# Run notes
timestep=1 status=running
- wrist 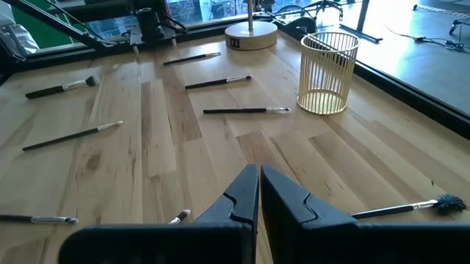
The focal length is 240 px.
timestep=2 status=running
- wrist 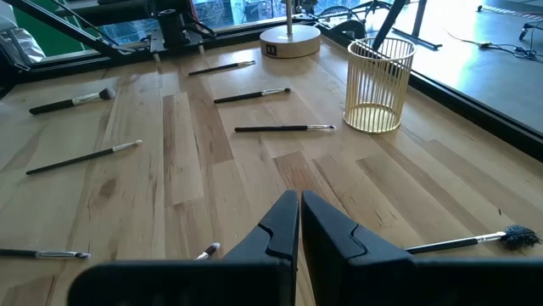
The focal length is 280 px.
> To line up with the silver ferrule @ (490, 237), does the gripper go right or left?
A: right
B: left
A
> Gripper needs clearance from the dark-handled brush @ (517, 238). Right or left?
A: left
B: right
A
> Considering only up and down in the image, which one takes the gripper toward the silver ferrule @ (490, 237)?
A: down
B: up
A
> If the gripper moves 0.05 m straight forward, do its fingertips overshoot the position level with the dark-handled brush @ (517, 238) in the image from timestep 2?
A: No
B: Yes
A
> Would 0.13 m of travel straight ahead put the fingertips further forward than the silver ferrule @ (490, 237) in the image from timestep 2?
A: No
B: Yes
B
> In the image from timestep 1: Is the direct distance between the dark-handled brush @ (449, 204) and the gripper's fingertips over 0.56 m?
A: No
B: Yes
A
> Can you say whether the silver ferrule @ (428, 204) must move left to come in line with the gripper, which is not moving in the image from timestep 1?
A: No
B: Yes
B
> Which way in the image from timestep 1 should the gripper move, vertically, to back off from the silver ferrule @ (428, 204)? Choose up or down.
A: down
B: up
B
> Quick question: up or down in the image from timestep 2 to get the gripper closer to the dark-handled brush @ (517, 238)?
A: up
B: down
B
